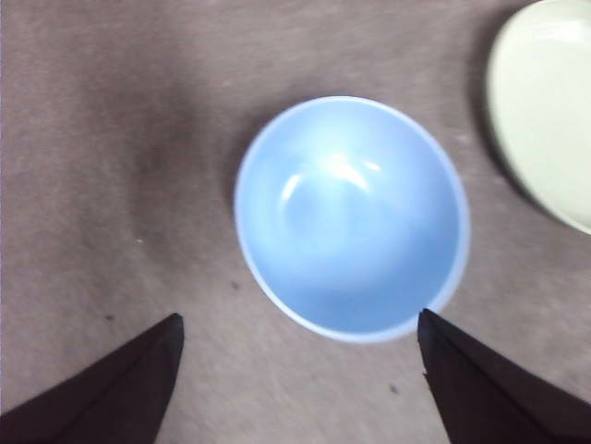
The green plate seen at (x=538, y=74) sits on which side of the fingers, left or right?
right
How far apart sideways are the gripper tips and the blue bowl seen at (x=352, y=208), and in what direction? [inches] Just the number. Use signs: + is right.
1.3
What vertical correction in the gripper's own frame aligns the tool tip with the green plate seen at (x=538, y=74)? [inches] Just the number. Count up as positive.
2.5
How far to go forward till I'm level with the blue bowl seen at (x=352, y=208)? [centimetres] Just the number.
16.0
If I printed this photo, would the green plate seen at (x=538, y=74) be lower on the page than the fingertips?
no
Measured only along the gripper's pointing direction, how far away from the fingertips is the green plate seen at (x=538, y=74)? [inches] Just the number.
10.3
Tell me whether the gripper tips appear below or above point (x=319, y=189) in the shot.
below
